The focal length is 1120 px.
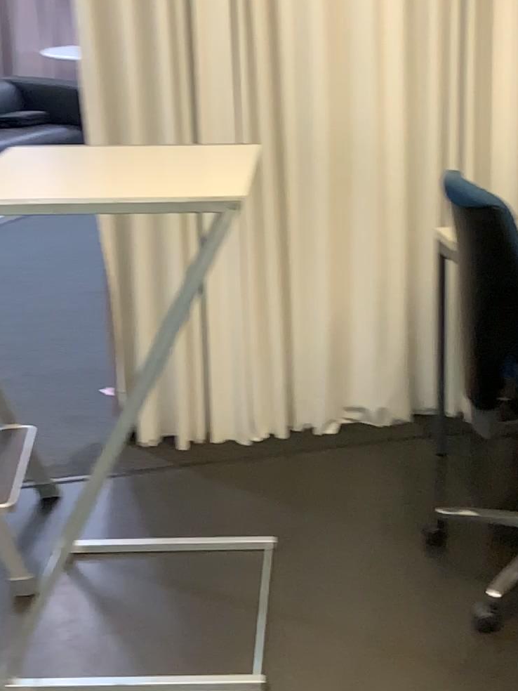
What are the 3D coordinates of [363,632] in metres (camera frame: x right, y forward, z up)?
(0.24, 2.68, -0.67)

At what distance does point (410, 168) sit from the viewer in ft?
11.3

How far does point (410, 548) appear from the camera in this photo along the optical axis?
303 centimetres

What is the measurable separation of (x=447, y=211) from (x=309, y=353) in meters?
1.18

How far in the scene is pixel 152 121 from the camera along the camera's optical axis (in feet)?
11.0

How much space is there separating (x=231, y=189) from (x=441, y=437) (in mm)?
1539

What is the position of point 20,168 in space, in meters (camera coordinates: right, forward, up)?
(-0.51, 2.39, 0.38)

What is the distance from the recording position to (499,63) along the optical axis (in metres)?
3.36

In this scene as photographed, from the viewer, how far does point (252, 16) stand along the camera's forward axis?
10.6 feet

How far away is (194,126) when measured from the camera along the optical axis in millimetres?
3349

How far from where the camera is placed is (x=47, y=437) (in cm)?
378

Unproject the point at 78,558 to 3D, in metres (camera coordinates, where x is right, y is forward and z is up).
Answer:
(-0.45, 2.92, -0.53)

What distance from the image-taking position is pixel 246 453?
142 inches

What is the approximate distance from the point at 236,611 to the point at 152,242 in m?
1.24

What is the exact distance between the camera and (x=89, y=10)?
3227 mm
